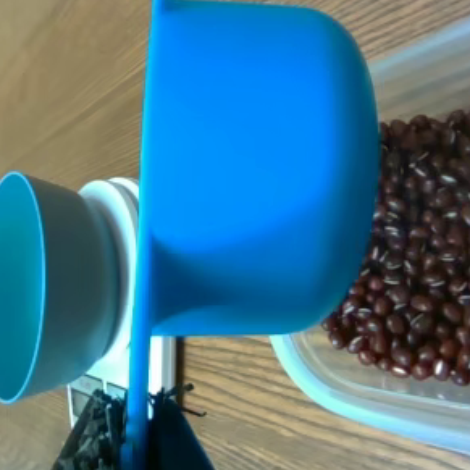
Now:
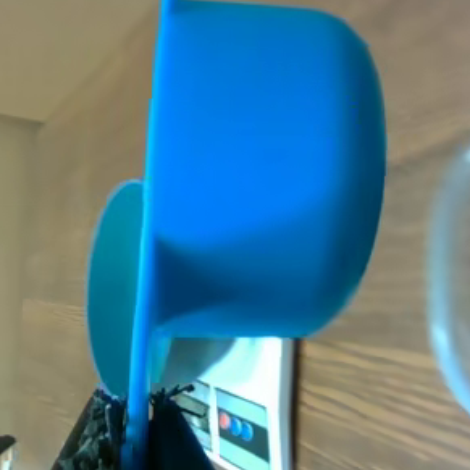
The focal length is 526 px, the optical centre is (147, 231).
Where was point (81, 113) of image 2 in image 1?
out of view
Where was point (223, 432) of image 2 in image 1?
hidden
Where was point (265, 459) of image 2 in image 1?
hidden
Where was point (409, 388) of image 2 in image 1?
[276, 368]
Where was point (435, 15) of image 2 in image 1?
[292, 2]
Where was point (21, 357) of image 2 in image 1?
out of view
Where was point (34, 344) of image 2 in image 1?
out of view
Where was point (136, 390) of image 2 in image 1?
on the gripper
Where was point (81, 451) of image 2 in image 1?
on the gripper
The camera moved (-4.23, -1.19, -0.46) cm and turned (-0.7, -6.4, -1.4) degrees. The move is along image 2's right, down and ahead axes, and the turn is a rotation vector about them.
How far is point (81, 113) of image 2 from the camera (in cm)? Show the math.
Same point in image 1: out of view, so can't triangulate
Depth ~ 88.1 cm
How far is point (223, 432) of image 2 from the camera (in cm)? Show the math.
Same point in image 1: hidden, so can't triangulate
Depth ~ 40.9 cm
